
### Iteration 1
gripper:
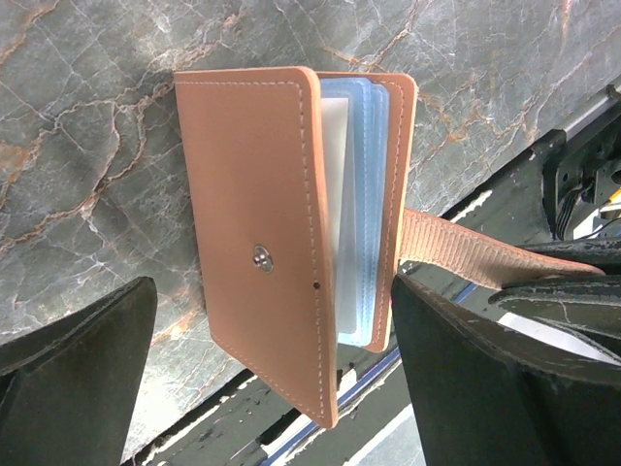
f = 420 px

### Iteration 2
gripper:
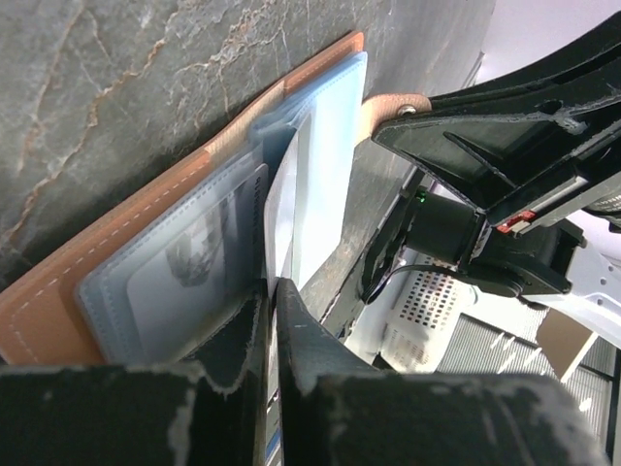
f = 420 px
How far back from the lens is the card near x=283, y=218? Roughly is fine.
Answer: around 15cm
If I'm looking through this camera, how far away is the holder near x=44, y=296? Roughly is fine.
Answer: around 7cm
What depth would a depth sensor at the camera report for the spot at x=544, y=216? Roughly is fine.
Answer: around 23cm
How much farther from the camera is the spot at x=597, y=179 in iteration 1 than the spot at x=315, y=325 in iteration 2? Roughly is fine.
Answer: 22cm
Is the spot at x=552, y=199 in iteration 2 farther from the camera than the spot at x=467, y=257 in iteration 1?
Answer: yep
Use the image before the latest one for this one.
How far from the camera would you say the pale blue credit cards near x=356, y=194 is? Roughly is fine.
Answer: around 13cm
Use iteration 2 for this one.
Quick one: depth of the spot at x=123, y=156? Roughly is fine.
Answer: around 8cm
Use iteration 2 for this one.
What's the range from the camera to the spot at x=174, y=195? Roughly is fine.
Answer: around 9cm
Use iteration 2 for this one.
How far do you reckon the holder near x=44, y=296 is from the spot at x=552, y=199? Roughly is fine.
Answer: around 23cm
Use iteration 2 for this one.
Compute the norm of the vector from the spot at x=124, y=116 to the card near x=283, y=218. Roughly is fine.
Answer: around 7cm
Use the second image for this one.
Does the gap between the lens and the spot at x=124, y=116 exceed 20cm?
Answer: nope
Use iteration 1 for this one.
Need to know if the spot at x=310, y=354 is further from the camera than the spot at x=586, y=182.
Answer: nope
